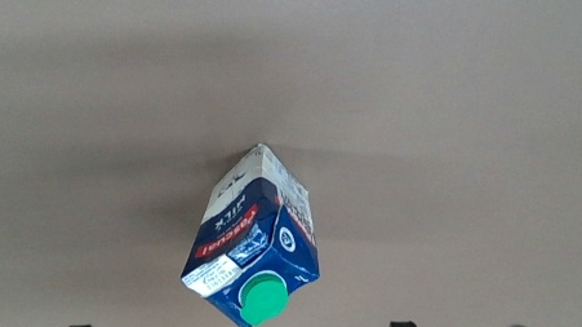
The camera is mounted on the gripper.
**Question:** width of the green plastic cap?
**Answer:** 34 mm

